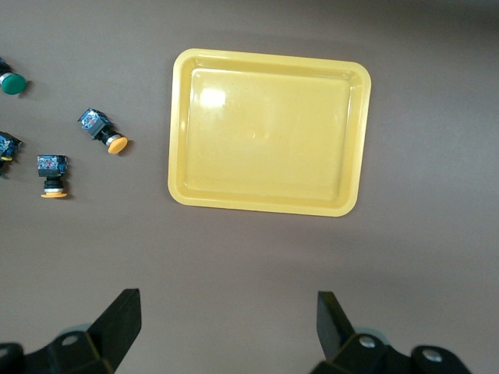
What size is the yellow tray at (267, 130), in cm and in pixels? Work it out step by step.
True size ~ 33.5 cm
Edge pixels: (171, 125), (363, 140)
Size in pixels = sqrt((363 - 171)**2 + (140 - 125)**2) = 193 px
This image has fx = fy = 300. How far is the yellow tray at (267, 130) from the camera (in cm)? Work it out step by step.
Distance from the camera = focal length * true size / size in pixels = 300 * 33.5 / 193 = 52.1 cm
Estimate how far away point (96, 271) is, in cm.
57.7
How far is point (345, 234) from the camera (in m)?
0.57
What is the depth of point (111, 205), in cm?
56.1
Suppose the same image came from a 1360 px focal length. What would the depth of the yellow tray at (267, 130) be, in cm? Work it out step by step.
Distance from the camera = focal length * true size / size in pixels = 1360 * 33.5 / 193 = 236.1 cm
